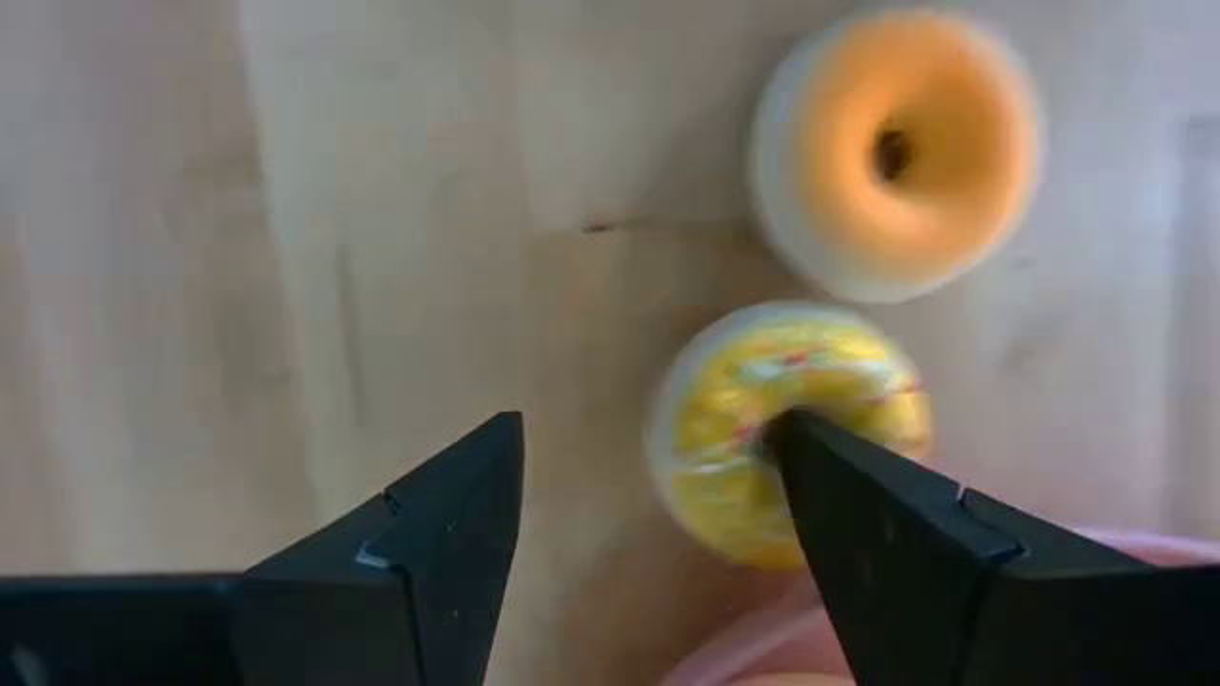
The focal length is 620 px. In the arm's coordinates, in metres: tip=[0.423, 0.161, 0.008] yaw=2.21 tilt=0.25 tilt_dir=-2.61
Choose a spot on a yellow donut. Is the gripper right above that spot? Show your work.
Yellow donut: pixel (765, 448)
Where the gripper would land: (665, 447)
Gap right in the image ≈ 0.016 m
Gap up in the image ≈ 0.001 m
Image right, in the arm's axes = (cos(yaw), sin(yaw)) = (cos(2.21), sin(2.21)) = (-0.597, 0.803)
Image up, in the arm's axes = (-sin(yaw), cos(yaw)) = (-0.803, -0.597)
Move = gap right * image right + gap up * image up = 0.016 * (-0.597, 0.803) + 0.001 * (-0.803, -0.597) = (-0.010, 0.012) m
Goal = tip + move = (0.423, 0.161) + (-0.010, 0.012) = (0.413, 0.173) m
Length of the move = sqrt((-0.010)^2 + 0.012^2) = 0.016 m
Lined up (within 0.02 m)? 0.016 < 0.02, so yes
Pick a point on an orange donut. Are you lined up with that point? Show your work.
Orange donut: pixel (896, 155)
Where the gripper would land: (665, 447)
Gap right in the image ≈ 0.035 m
Gap up in the image ≈ 0.049 m
Image right, in the arm's axes = (cos(yaw), sin(yaw)) = (cos(2.21), sin(2.21)) = (-0.597, 0.803)
Image up, in the arm's axes = (-sin(yaw), cos(yaw)) = (-0.803, -0.597)
Move = gap right * image right + gap up * image up = 0.035 * (-0.597, 0.803) + 0.049 * (-0.803, -0.597) = (-0.060, -0.001) m
Goal = tip + move = (0.423, 0.161) + (-0.060, -0.001) = (0.363, 0.160) m
Length of the move = sqrt((-0.060)^2 + (-0.001)^2) = 0.060 m
Lined up (within 0.02 m)? 0.060 >= 0.02, so no
